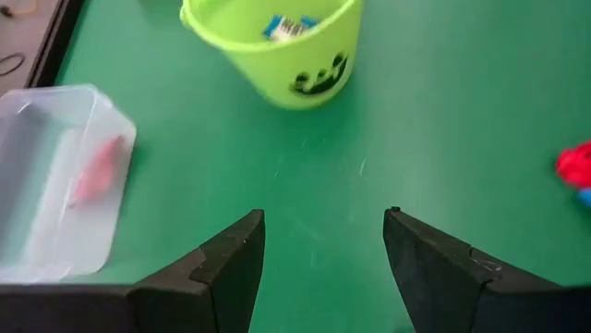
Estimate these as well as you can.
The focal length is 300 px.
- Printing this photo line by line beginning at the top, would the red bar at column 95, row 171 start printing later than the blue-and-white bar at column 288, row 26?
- yes
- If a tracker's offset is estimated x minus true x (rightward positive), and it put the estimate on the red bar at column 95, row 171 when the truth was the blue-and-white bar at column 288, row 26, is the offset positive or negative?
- negative
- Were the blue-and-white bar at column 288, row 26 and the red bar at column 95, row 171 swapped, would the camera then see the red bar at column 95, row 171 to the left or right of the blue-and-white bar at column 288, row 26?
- right
